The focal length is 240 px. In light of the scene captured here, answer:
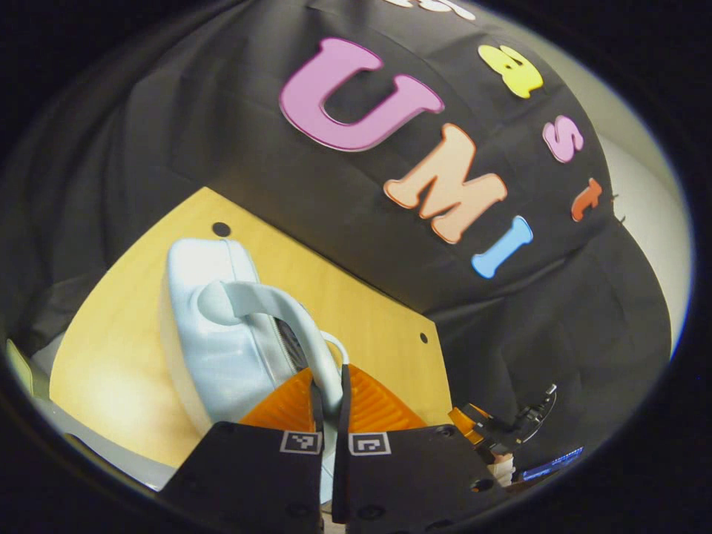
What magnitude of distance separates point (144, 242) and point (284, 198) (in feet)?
1.269

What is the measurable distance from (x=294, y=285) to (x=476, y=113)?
664mm

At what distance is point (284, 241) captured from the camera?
0.664 meters

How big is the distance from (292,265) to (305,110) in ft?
1.481

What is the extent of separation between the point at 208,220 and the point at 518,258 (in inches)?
38.50

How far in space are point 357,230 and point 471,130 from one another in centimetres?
43.9

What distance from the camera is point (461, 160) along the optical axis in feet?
1.609

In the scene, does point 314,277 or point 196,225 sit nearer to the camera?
point 196,225

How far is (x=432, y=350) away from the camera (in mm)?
822

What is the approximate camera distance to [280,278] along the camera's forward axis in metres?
0.559

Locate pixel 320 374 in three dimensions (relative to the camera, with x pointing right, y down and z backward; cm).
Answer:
(-1.7, 6.3, -11.0)

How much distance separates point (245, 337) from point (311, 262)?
530mm

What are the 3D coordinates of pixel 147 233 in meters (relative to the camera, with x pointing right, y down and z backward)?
(-0.436, -0.082, -0.353)

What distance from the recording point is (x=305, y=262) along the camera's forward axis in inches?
26.37

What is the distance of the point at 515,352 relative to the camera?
76.4cm

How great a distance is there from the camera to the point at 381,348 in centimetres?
63.9

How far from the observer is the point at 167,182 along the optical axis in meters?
0.525

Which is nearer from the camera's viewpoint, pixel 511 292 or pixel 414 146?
pixel 414 146

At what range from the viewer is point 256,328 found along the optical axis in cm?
17.6

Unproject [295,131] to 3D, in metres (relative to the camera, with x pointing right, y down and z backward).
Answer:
(-0.134, -0.360, -0.457)

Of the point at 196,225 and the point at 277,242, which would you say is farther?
the point at 277,242
